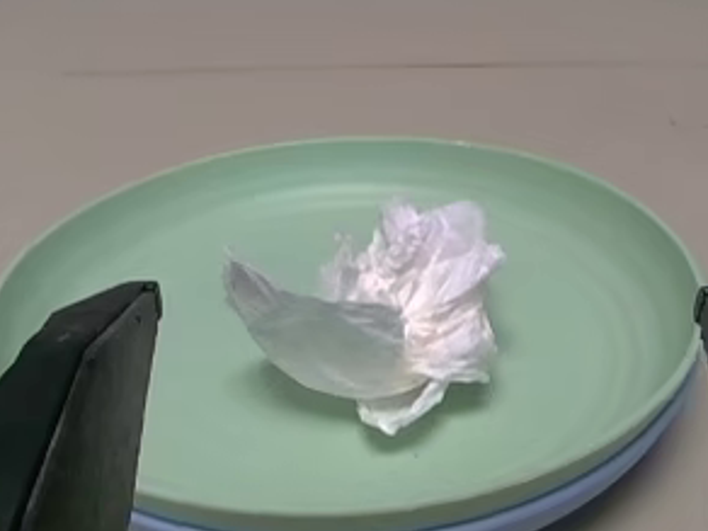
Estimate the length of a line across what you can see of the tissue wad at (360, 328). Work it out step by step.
True span ≈ 5.4 cm
Edges: (271, 359), (484, 286)
Span in pixels = √((484 − 271)² + (359 − 286)²) = 225 px
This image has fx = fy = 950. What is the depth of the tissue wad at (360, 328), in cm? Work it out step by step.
Depth = focal length × true span ÷ span in pixels = 950 × 5.4 ÷ 225 = 22.8 cm
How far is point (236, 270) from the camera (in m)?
0.221
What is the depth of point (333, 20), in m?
0.583
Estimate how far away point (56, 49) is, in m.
0.569
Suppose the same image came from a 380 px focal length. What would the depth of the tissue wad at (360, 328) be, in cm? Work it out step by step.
Depth = focal length × true span ÷ span in pixels = 380 × 5.4 ÷ 225 = 9.1 cm
